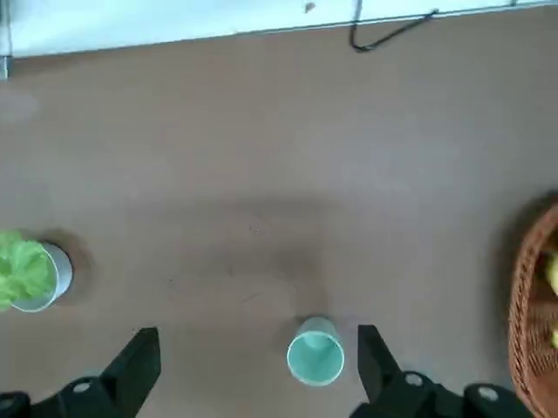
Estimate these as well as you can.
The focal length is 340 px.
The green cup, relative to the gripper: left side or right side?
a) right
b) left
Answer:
a
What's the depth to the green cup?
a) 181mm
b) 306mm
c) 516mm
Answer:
c
